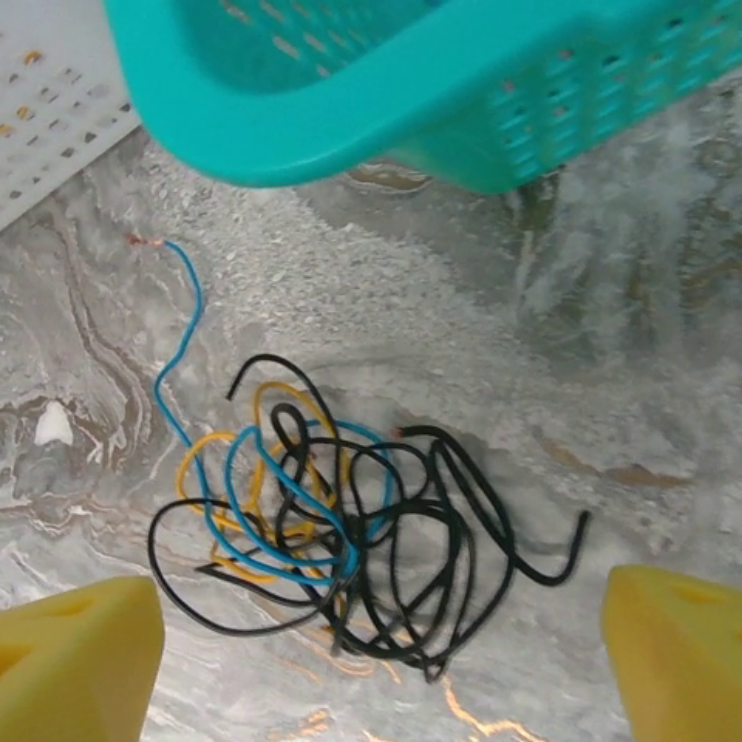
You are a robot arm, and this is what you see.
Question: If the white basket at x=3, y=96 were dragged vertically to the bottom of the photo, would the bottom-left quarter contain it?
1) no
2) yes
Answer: 2) yes

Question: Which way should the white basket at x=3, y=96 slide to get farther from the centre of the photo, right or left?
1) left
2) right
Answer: 1) left

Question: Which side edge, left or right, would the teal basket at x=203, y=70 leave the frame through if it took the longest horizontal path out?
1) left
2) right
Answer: 2) right

